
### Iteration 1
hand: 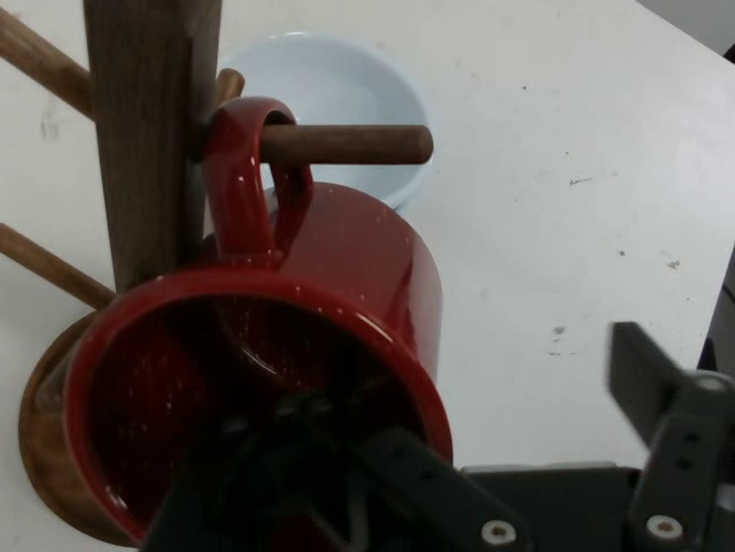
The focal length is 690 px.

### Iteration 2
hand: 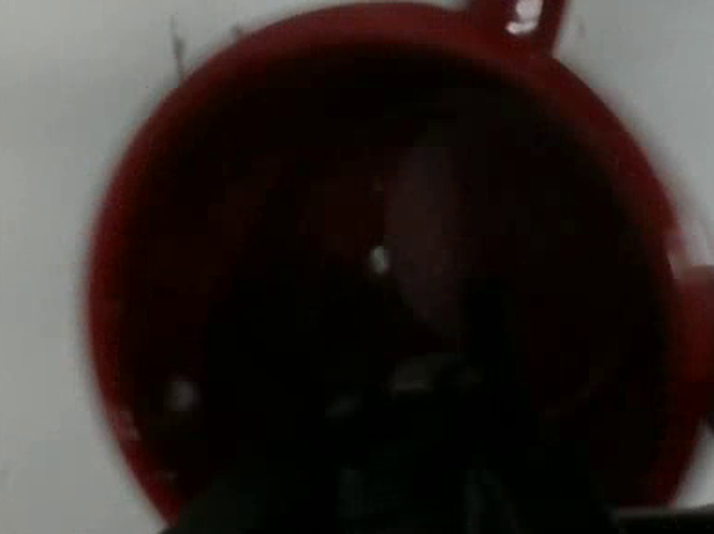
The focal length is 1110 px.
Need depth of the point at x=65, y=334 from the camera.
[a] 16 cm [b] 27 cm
[b] 27 cm
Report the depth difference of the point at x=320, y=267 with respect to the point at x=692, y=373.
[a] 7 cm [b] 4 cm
[a] 7 cm
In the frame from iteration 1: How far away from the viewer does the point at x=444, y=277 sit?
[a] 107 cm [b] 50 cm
[b] 50 cm
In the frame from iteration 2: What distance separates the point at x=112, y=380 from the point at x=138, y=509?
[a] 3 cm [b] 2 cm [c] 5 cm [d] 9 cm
[d] 9 cm
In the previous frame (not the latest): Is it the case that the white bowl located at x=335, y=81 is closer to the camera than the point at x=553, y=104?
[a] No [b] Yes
[b] Yes
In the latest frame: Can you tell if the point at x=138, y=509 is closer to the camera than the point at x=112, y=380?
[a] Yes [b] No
[b] No
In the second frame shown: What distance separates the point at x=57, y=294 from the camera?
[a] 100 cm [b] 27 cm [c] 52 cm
[b] 27 cm
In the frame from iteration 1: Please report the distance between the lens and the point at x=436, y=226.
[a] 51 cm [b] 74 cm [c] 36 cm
[a] 51 cm
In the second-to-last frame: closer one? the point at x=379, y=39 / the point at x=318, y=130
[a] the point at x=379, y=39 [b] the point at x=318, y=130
[b] the point at x=318, y=130
